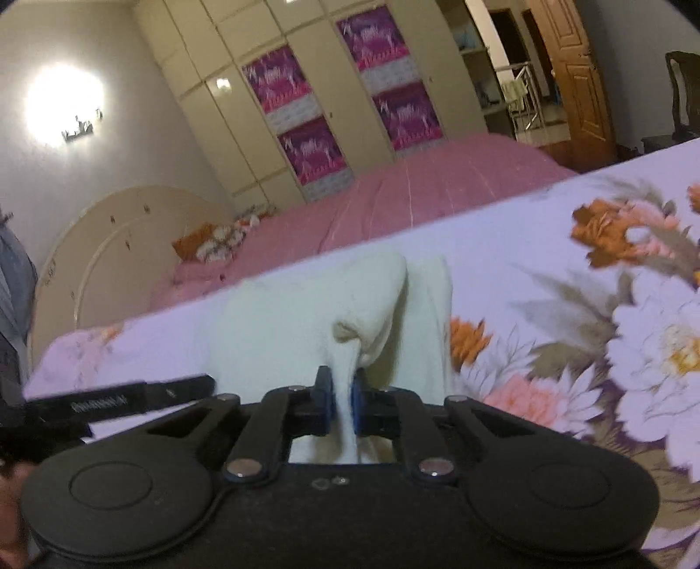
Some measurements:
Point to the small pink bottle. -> I can't see the small pink bottle here.
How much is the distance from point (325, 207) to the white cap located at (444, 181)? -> This image doesn't seem to have a white cap in it.
